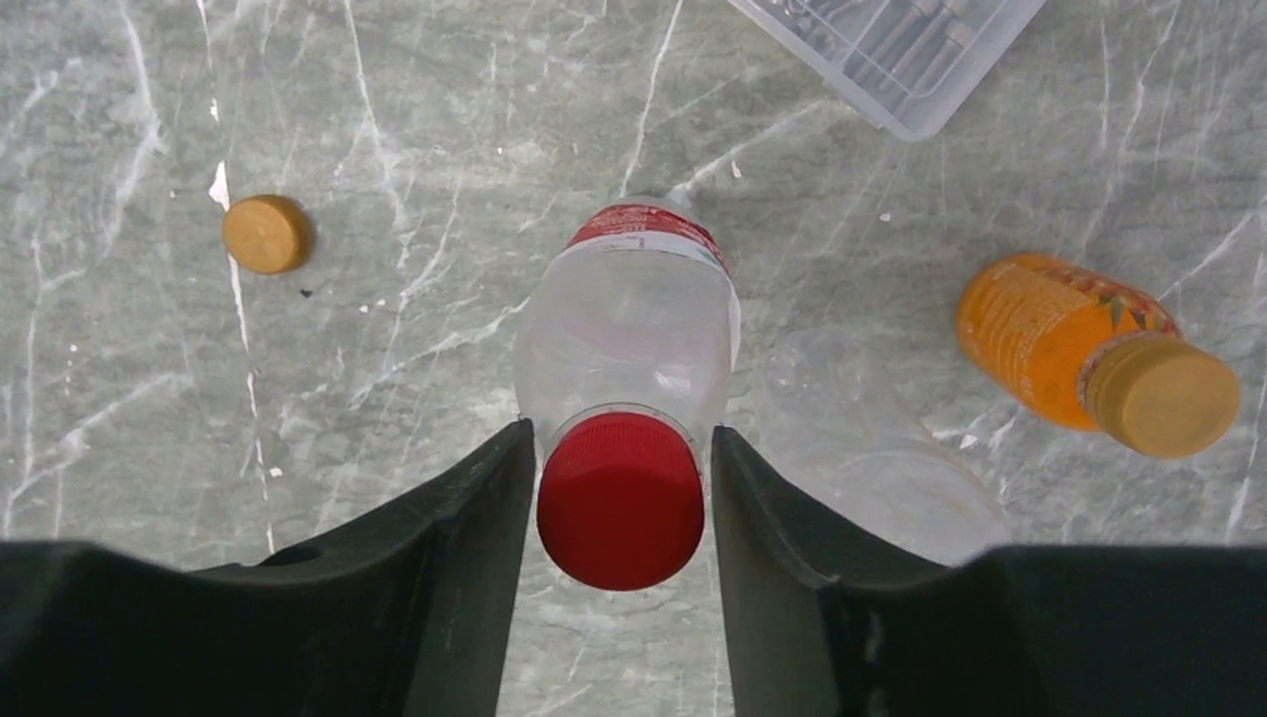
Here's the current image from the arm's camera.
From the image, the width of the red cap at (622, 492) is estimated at 0.032 m.
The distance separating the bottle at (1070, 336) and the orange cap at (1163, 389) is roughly 0.038 m.
